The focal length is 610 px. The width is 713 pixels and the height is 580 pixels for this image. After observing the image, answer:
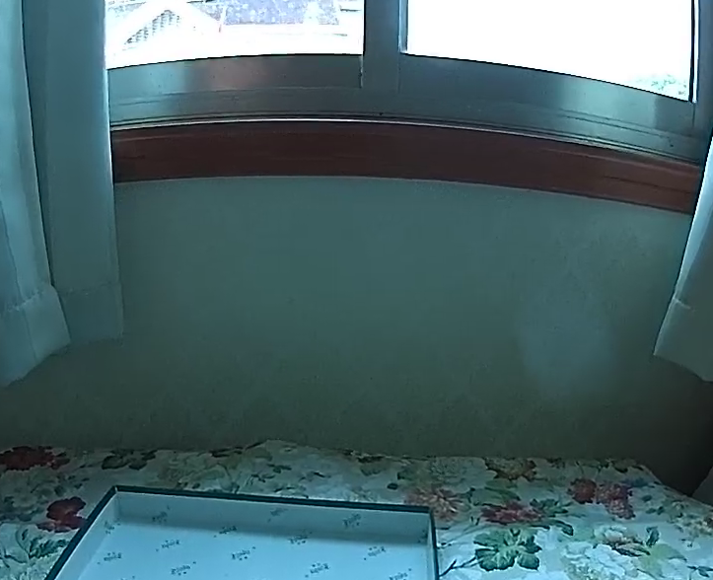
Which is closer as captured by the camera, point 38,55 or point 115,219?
point 38,55

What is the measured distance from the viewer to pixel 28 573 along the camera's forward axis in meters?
0.47

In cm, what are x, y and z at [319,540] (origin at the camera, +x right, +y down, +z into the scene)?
(-3.7, 24.3, 55.5)

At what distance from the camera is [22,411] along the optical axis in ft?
2.62

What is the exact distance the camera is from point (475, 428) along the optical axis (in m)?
0.84

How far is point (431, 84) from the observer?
0.85m

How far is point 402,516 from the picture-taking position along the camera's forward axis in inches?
22.01

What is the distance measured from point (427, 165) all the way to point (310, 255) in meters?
0.19

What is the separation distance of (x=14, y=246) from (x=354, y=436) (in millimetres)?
518

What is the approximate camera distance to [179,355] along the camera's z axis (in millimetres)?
797

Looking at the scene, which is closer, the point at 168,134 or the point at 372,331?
the point at 168,134

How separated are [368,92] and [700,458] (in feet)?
2.55

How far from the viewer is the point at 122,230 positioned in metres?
0.76

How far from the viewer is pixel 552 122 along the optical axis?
851mm

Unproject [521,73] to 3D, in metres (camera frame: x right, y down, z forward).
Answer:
(0.240, -0.335, 0.847)

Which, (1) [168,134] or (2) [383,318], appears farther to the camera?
(2) [383,318]

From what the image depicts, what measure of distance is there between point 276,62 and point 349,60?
0.11m

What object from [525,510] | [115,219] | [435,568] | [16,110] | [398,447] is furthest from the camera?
[398,447]

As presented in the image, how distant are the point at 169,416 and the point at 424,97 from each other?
1.917ft

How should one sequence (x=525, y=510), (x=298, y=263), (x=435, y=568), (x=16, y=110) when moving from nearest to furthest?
(x=435, y=568), (x=16, y=110), (x=525, y=510), (x=298, y=263)

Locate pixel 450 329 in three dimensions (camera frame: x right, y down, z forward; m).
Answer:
(0.125, 0.052, 0.808)

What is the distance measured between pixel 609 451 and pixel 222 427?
58.7cm

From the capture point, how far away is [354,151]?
0.75 metres
